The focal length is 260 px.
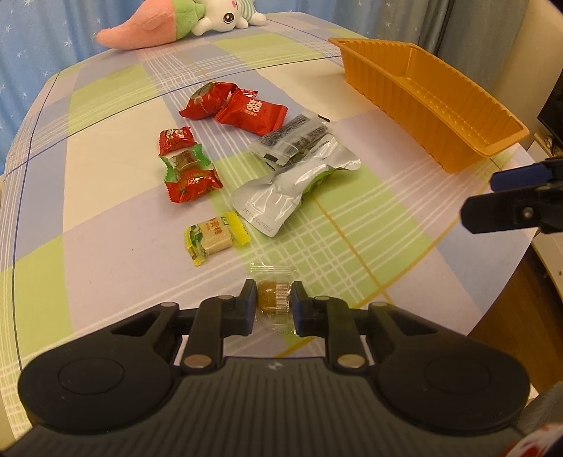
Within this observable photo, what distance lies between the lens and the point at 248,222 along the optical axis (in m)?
0.203

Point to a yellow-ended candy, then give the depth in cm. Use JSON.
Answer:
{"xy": [215, 239], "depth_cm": 18.3}

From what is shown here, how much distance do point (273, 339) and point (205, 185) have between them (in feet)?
0.418

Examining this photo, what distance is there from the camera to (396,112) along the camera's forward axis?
282 millimetres

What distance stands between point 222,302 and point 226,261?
88 millimetres

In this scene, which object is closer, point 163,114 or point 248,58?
point 163,114

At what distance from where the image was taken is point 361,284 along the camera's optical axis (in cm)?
17.9

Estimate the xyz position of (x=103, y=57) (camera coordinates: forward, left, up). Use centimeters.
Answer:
(43.8, 41.3, 39.8)

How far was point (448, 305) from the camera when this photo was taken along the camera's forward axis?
16.8 cm

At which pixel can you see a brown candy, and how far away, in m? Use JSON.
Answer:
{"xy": [273, 298], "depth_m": 0.146}

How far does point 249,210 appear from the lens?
0.667 feet

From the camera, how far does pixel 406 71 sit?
1.256 feet

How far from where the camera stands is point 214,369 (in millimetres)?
57

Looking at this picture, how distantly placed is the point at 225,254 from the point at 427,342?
0.496ft

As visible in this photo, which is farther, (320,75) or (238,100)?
(320,75)

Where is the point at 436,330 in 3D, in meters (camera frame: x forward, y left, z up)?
(0.068, -0.052, -0.035)

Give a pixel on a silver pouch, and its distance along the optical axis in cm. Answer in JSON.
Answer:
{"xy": [292, 186], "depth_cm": 19.8}

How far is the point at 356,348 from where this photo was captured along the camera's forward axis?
2.56 inches

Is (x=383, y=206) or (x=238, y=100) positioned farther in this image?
(x=238, y=100)

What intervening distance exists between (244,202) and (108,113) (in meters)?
0.266
